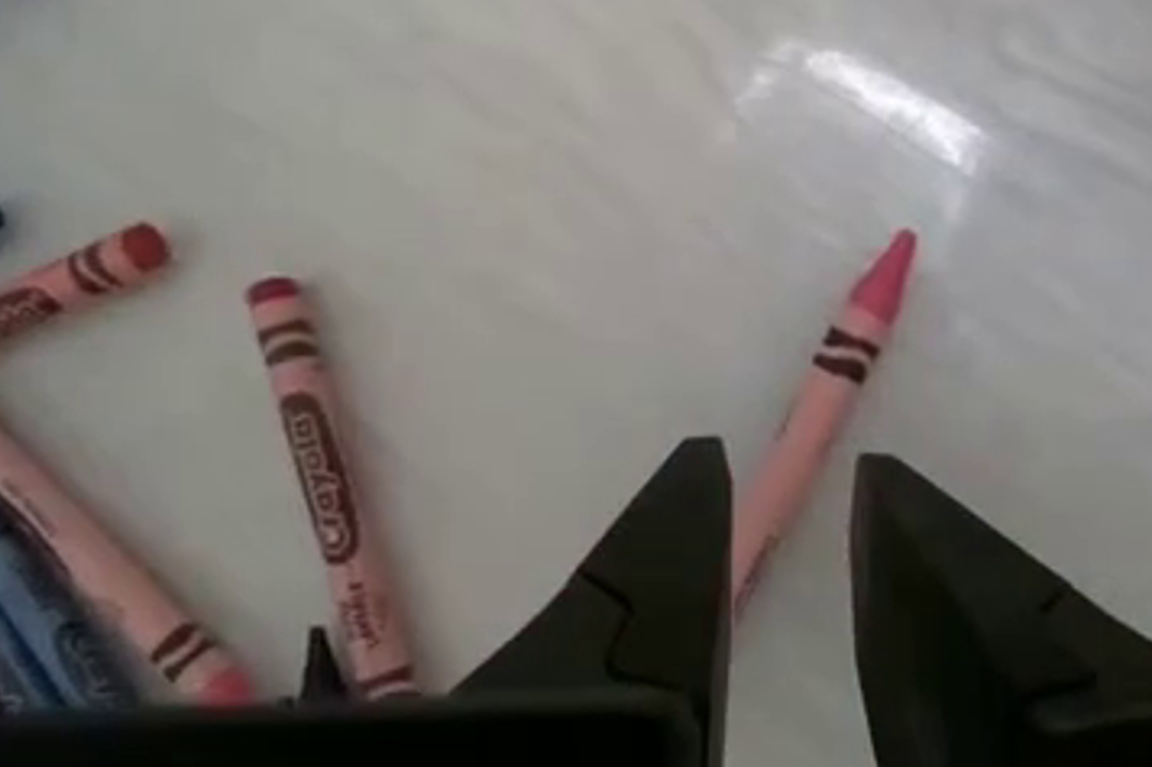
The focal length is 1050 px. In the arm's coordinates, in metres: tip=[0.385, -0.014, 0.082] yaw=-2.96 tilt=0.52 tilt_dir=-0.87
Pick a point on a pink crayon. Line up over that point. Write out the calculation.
Pink crayon: at (771, 500)
Where the gripper would land: (857, 468)
Offset right in the image ~ -0.013 m
Offset up in the image ~ -0.006 m
Image right, in the arm's axes = (cos(yaw), sin(yaw)) = (cos(-2.96), sin(-2.96)) = (-0.984, -0.181)
Image up, in the arm's axes = (-sin(yaw), cos(yaw)) = (0.181, -0.984)
Move = offset right * image right + offset up * image up = -0.013 * (-0.984, -0.181) + (-0.006) * (0.181, -0.984) = (0.012, 0.008) m
Goal = tip + move = (0.385, -0.014) + (0.012, 0.008) = (0.397, -0.006) m
Length of the move = sqrt(0.012**2 + 0.008**2) = 0.014 m
Lined up already (within 0.02 m)? 0.014 < 0.02, so yes
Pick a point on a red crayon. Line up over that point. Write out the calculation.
Red crayon: at (76, 283)
Where the gripper would land: (857, 468)
Offset right in the image ~ -0.136 m
Offset up in the image ~ 0.030 m
Image right, in the arm's axes = (cos(yaw), sin(yaw)) = (cos(-2.96), sin(-2.96)) = (-0.984, -0.181)
Image up, in the arm's axes = (-sin(yaw), cos(yaw)) = (0.181, -0.984)
Move = offset right * image right + offset up * image up = -0.136 * (-0.984, -0.181) + 0.030 * (0.181, -0.984) = (0.139, -0.005) m
Goal = tip + move = (0.385, -0.014) + (0.139, -0.005) = (0.524, -0.019) m
Length of the move = sqrt(0.139**2 + (-0.005)**2) = 0.139 m
Lined up already (within 0.02 m)? 0.139 >= 0.02, so no
